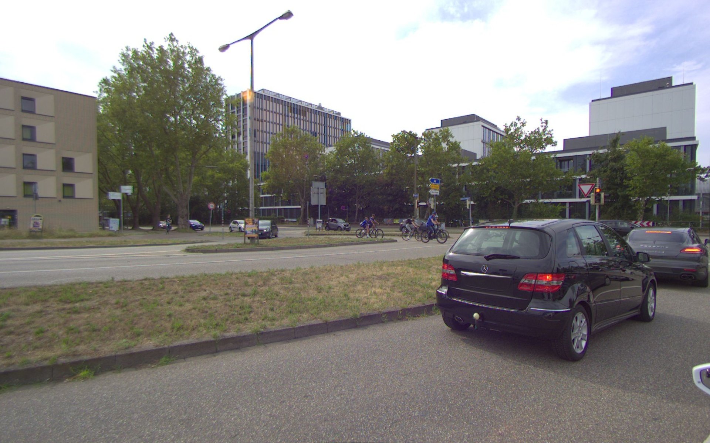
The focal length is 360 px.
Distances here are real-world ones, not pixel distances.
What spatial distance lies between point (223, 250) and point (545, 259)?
1272cm

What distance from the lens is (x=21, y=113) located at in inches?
1443

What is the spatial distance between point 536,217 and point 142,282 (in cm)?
4350

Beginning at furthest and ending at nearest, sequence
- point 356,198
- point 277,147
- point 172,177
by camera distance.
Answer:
point 277,147
point 356,198
point 172,177

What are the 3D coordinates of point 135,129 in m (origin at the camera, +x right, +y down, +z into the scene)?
(-25.13, -10.29, 41.18)

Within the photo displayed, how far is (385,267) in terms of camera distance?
893 cm

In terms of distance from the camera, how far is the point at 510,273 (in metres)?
4.13

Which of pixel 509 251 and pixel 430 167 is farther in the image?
pixel 430 167

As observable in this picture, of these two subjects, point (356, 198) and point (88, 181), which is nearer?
point (88, 181)

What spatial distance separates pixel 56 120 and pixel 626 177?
61.1m

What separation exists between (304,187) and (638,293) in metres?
68.4

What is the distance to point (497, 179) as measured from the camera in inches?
1686

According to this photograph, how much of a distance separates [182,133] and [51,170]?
43.9ft

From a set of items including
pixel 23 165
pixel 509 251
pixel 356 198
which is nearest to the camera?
pixel 509 251

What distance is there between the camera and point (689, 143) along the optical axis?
160 ft

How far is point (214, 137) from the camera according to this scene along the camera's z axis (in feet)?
139

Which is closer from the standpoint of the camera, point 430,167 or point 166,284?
point 166,284

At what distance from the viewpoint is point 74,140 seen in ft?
131

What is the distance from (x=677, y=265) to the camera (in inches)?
338

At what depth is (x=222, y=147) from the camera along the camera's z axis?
1851 inches

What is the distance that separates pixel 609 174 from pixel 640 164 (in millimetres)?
3307

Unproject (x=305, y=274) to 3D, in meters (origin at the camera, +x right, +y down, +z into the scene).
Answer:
(-1.07, 1.00, 7.50)

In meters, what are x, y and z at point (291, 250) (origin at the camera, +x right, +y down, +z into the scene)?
(-2.69, 1.02, 14.72)
